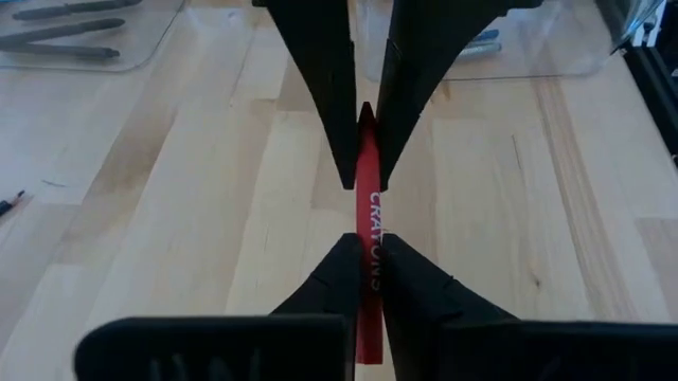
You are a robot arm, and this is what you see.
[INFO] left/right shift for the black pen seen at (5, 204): 28.4 centimetres left
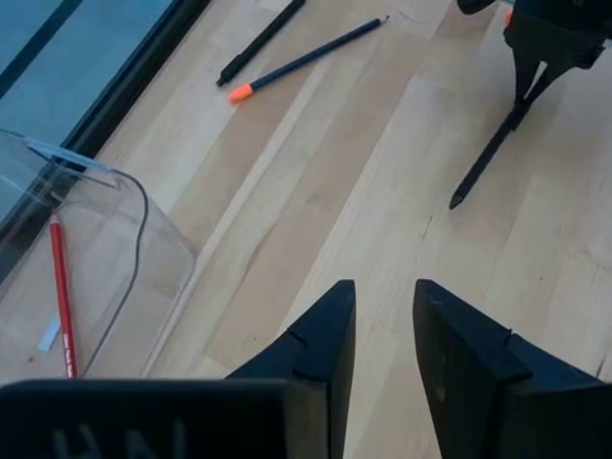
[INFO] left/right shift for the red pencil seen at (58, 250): 26.6 centimetres left
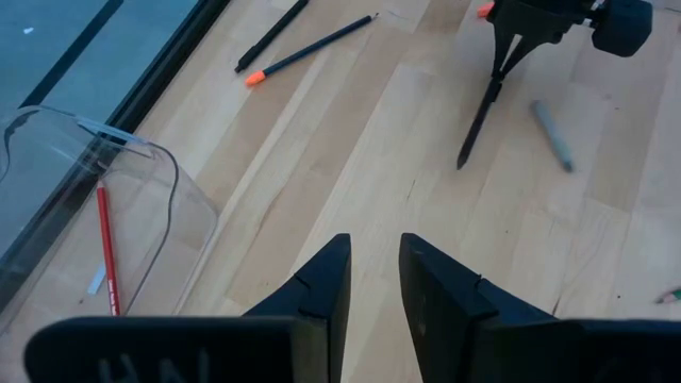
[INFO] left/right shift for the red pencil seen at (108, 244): 25.2 centimetres left
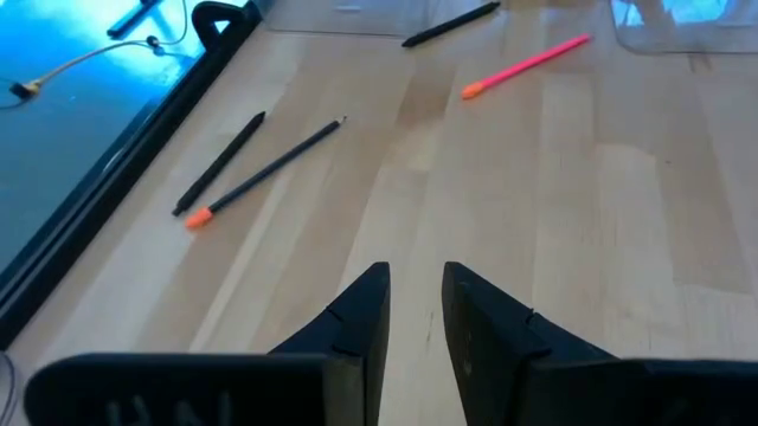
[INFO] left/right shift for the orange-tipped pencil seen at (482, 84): 9.4 centimetres right
